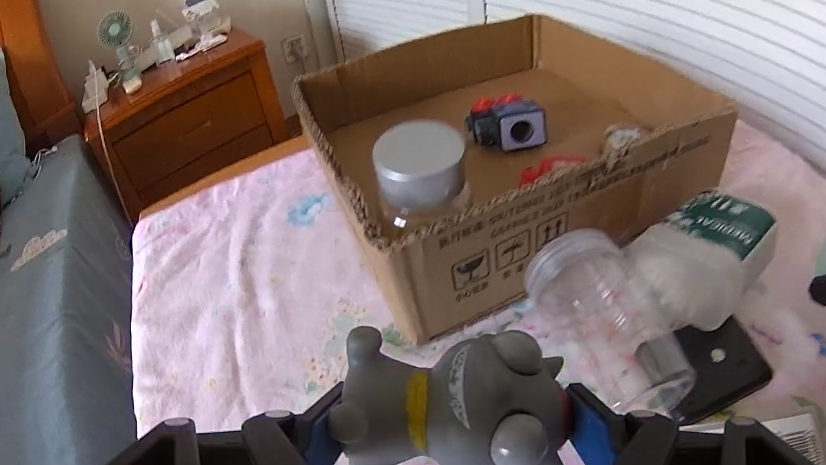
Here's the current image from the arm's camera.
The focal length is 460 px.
To retreat from the cardboard box at (579, 212), should a gripper at the image's centre head left or right in the picture?
=> left
To centre the cardboard box at (579, 212) in the next shot, should the wrist yaw right or left?
=> right
